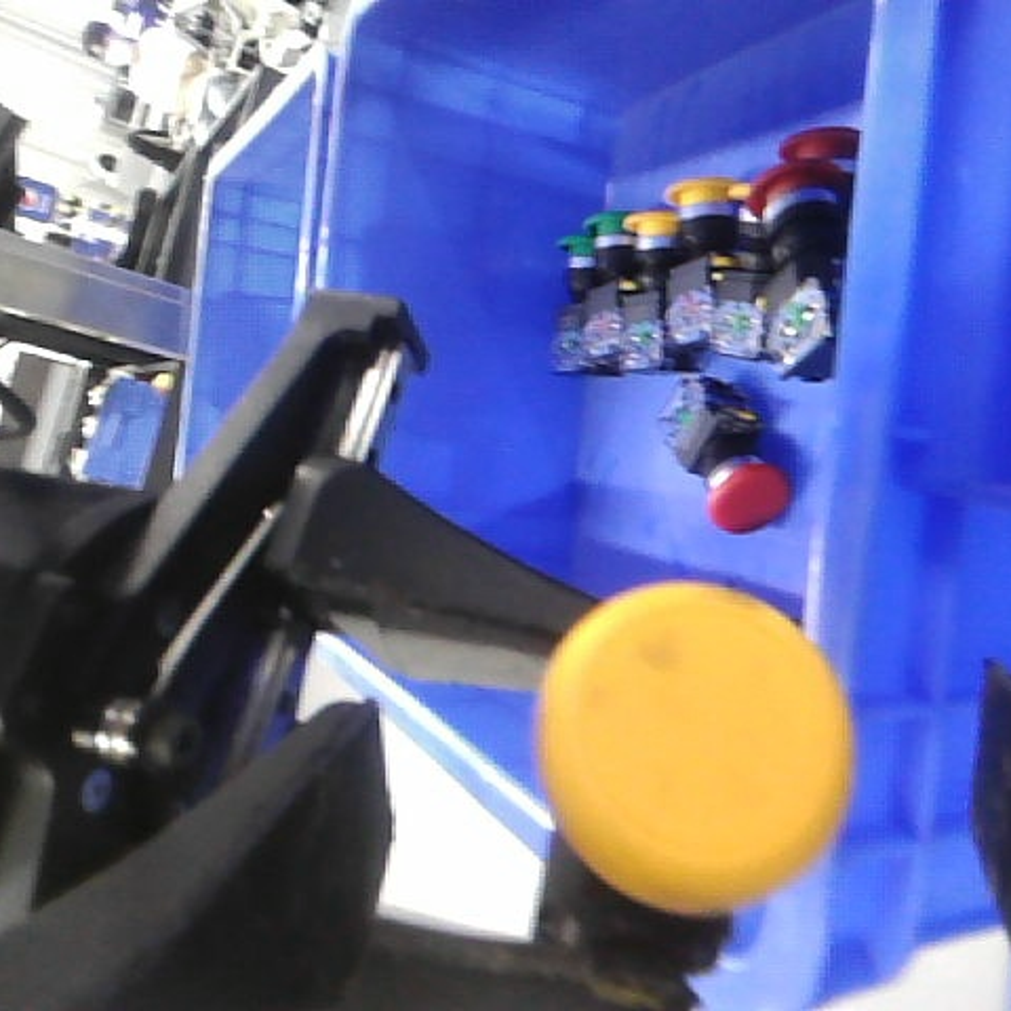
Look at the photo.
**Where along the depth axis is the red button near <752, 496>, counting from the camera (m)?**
0.445 meters

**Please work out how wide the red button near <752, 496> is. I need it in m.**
0.036 meters

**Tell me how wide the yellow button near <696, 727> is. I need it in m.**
0.036 meters

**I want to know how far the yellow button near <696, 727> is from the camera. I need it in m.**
0.120 meters

